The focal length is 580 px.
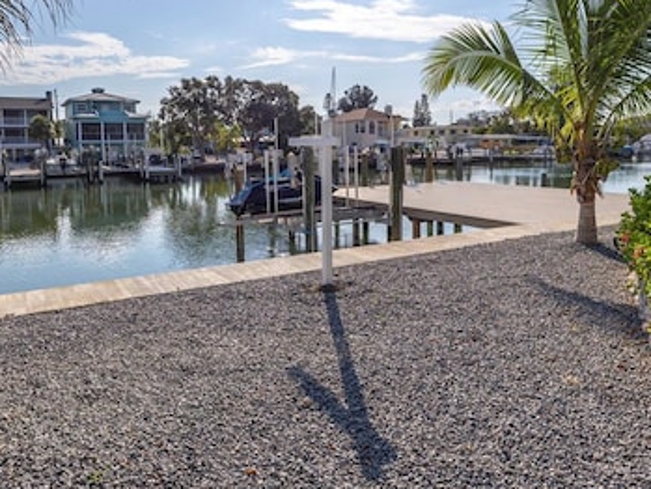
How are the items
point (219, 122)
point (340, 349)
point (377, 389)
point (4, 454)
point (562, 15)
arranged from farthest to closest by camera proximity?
1. point (219, 122)
2. point (562, 15)
3. point (340, 349)
4. point (377, 389)
5. point (4, 454)

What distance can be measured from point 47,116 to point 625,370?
5638 cm

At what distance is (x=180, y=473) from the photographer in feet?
8.73

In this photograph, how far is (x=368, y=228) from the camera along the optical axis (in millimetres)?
17534

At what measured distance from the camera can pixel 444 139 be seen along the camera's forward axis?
2902 inches

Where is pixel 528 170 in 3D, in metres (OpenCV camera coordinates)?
(14.74, -5.54, 42.92)

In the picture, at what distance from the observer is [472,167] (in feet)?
155

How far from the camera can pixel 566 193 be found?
15.6m

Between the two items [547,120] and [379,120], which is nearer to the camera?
[547,120]

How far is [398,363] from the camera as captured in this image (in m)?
3.94

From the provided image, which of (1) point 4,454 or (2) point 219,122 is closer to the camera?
(1) point 4,454

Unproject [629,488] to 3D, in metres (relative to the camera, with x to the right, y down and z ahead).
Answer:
(1.25, 0.99, 2.61)

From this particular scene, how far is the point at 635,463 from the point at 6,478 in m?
2.78

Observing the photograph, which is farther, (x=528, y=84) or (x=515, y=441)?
(x=528, y=84)

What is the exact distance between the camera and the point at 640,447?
9.64 feet

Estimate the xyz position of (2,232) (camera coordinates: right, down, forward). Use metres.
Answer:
(-11.19, -0.45, 19.56)

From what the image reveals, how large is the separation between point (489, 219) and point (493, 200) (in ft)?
11.3

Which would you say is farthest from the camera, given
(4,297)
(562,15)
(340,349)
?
(562,15)

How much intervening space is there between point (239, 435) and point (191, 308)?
89.3 inches

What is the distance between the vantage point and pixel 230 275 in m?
6.29

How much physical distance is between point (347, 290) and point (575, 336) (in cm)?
209

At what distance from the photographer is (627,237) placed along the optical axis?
5.68 m

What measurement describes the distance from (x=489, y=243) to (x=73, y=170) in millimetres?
37613
